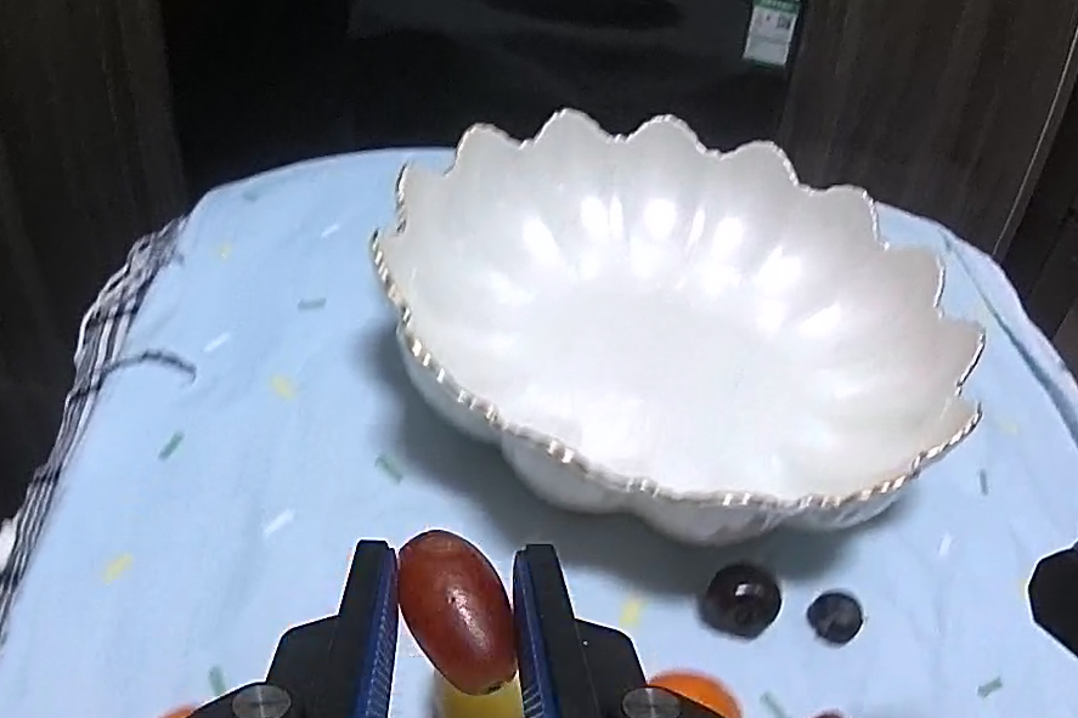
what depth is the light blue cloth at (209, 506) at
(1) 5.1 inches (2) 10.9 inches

2

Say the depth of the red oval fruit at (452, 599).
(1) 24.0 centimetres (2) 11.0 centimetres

2

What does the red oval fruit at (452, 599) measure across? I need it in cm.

1.6 centimetres

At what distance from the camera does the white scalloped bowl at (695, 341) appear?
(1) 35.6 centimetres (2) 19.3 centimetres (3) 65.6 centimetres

1

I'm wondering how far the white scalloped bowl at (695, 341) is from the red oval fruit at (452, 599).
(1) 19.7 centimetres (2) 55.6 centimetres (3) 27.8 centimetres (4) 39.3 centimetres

3

